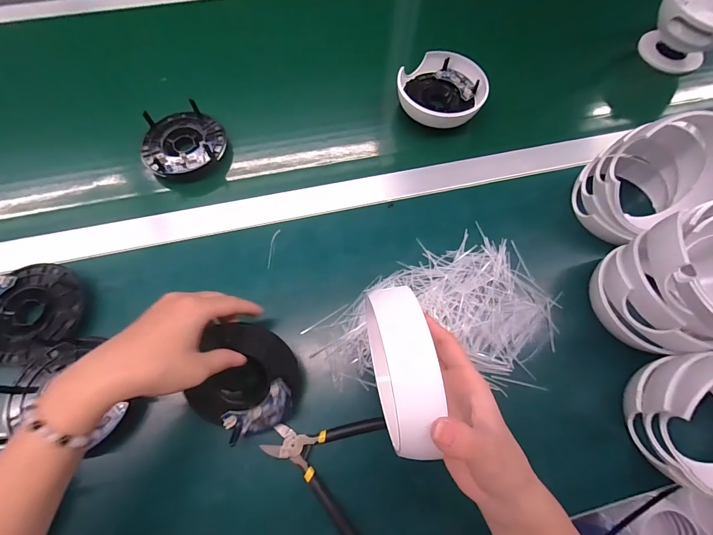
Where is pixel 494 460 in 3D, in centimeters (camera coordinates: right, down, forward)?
(7.6, 10.6, 18.4)

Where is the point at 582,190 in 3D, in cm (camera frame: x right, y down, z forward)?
(26.8, -9.1, 39.5)

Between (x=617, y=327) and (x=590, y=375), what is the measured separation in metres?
0.056

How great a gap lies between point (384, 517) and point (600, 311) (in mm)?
296

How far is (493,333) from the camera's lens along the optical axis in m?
0.347

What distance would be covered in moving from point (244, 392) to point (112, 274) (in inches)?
8.03

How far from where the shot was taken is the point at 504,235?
0.396m

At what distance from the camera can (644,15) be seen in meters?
0.521

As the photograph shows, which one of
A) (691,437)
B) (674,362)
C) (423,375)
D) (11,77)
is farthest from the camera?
(11,77)

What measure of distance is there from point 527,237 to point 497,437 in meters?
0.270

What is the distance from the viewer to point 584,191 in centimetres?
39.2

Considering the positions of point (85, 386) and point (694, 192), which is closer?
point (85, 386)

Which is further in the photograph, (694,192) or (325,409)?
(694,192)

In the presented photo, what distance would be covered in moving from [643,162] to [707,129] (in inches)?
2.41

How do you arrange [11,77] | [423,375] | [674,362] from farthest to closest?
1. [11,77]
2. [674,362]
3. [423,375]

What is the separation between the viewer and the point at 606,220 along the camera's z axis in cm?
36.7

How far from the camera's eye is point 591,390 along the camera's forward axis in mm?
331

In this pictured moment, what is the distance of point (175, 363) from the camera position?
236 millimetres

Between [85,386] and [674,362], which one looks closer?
[85,386]

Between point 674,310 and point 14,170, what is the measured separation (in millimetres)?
1251

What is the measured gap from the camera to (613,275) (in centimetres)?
33.2

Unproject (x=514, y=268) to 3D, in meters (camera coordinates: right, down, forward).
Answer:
(0.179, 0.001, 0.377)

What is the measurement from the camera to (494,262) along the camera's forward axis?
37.7cm
